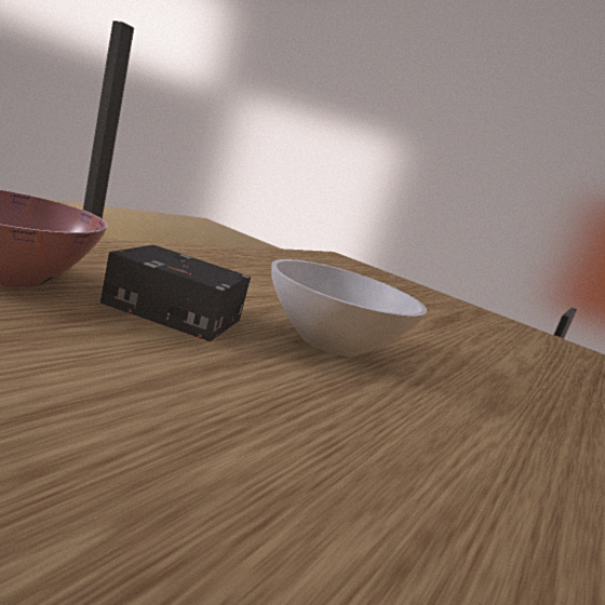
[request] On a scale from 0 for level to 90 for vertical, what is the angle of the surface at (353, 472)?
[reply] 0°
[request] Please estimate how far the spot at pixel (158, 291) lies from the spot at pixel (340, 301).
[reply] 5.6 inches
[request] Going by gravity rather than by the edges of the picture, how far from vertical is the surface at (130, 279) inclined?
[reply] 0°
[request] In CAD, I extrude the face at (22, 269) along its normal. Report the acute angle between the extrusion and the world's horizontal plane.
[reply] 38°
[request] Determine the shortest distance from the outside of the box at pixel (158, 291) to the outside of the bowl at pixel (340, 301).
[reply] 0.7 inches
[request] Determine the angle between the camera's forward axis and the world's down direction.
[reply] 75°
